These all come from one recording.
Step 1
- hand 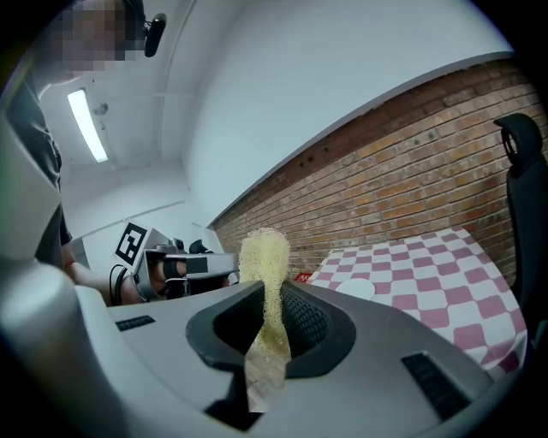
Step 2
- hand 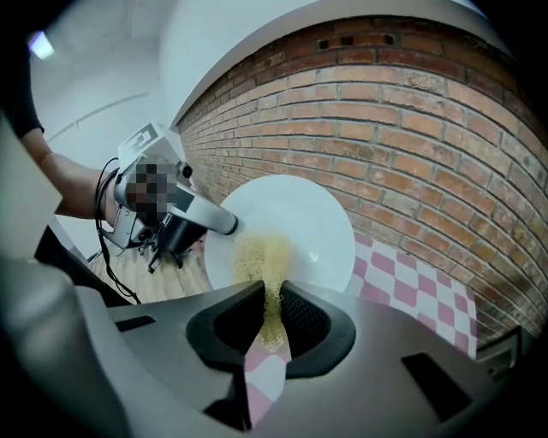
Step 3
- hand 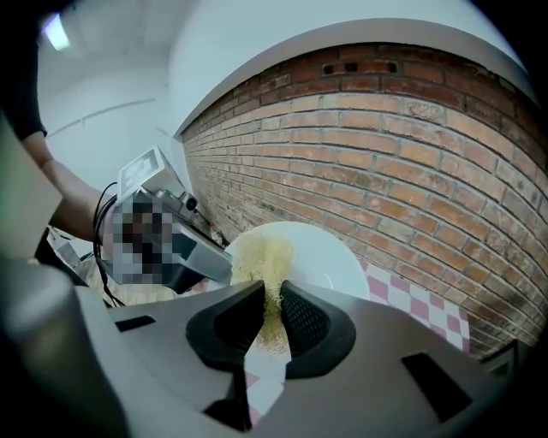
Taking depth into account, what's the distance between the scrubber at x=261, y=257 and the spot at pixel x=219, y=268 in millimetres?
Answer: 38
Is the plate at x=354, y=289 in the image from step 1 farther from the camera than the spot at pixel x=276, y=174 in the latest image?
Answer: nope
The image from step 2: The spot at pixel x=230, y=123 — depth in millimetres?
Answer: 668
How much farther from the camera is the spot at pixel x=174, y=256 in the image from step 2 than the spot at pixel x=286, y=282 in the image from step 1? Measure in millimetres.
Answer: 1080
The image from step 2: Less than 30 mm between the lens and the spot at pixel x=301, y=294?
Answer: nope
